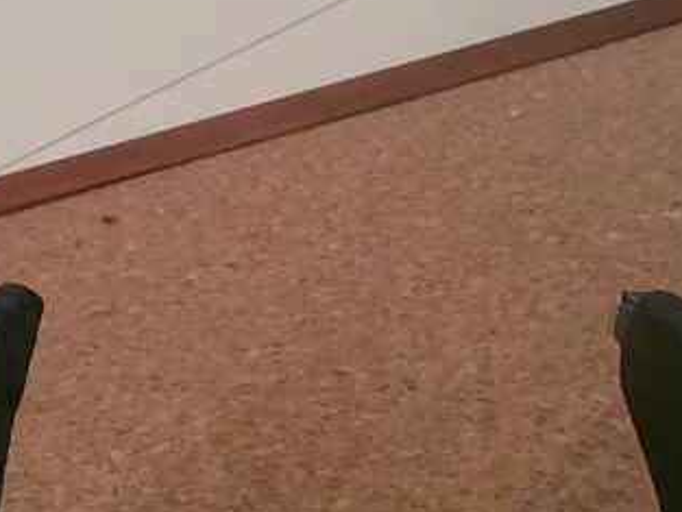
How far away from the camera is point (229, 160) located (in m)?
0.248

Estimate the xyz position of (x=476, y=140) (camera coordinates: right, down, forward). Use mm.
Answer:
(37, -32, 245)

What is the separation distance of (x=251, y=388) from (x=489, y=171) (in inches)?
3.65

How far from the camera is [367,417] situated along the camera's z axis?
0.569 feet

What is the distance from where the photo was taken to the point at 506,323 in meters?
0.190

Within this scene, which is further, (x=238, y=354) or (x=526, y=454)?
(x=238, y=354)

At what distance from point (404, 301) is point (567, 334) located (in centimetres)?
3.6

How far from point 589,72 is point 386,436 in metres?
0.149

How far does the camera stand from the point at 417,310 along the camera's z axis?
195 millimetres

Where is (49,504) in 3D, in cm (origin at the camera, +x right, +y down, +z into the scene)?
(-5.7, 4.9, 16.2)

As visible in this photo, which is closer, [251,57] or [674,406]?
[674,406]

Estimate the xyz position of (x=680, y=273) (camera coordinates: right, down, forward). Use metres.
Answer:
(0.075, 0.004, 0.198)

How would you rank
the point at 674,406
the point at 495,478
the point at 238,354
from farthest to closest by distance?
the point at 238,354, the point at 495,478, the point at 674,406

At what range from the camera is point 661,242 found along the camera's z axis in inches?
8.13

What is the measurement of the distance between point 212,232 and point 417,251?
0.054 meters

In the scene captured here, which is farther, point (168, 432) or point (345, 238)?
point (345, 238)

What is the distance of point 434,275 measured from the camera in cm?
20.4

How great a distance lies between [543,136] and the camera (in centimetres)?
24.3

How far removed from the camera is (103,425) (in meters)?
0.176

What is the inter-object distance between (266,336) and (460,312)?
43 mm

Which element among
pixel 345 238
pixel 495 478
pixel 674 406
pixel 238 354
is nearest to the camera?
pixel 674 406

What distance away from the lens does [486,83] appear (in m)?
0.266

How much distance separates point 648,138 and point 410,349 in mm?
100
